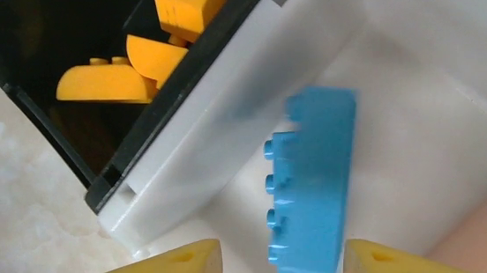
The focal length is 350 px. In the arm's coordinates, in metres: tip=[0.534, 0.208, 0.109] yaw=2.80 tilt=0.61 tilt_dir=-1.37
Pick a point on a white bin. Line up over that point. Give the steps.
White bin: at (422, 25)
Spot straight below the gripper: (327, 215)
Gap right in the image ≈ 0.038 m
Gap up in the image ≈ 0.071 m
Image right, in the arm's axes = (cos(yaw), sin(yaw)) = (cos(2.80), sin(2.80)) = (-0.942, 0.335)
Image up, in the arm's axes = (-sin(yaw), cos(yaw)) = (-0.335, -0.942)
Move = gap right × image right + gap up × image up = 0.038 × (-0.942, 0.335) + 0.071 × (-0.335, -0.942) = (-0.060, -0.054) m
Target = tip + move = (0.534, 0.208) + (-0.060, -0.054) = (0.474, 0.154) m
Distance to move = √((-0.060)² + (-0.054)²) = 0.081 m
Already lined up (within 0.02 m)? 0.081 ≥ 0.02, so no
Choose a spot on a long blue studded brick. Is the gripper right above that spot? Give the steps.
Long blue studded brick: at (311, 174)
Spot straight below the gripper: (327, 215)
Gap right in the image ≈ -0.006 m
Gap up in the image ≈ 0.017 m
Image right, in the arm's axes = (cos(yaw), sin(yaw)) = (cos(2.80), sin(2.80)) = (-0.942, 0.335)
Image up, in the arm's axes = (-sin(yaw), cos(yaw)) = (-0.335, -0.942)
Move = gap right × image right + gap up × image up = -0.006 × (-0.942, 0.335) + 0.017 × (-0.335, -0.942) = (0.000, -0.018) m
Target = tip + move = (0.534, 0.208) + (0.000, -0.018) = (0.534, 0.190) m
Distance to move = √(0.000² + (-0.018)²) = 0.018 m
Lined up (within 0.02 m)? 0.018 < 0.02, so yes
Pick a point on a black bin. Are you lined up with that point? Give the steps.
Black bin: at (43, 16)
Spot straight below the gripper: (327, 215)
Gap right in the image ≈ -0.148 m
Gap up in the image ≈ 0.099 m
Image right, in the arm's axes = (cos(yaw), sin(yaw)) = (cos(2.80), sin(2.80)) = (-0.942, 0.335)
Image up, in the arm's axes = (-sin(yaw), cos(yaw)) = (-0.335, -0.942)
Move = gap right × image right + gap up × image up = -0.148 × (-0.942, 0.335) + 0.099 × (-0.335, -0.942) = (0.106, -0.143) m
Target = tip + move = (0.534, 0.208) + (0.106, -0.143) = (0.640, 0.065) m
Distance to move = √(0.106² + (-0.143)²) = 0.178 m
Lined up (within 0.02 m)? 0.178 ≥ 0.02, so no
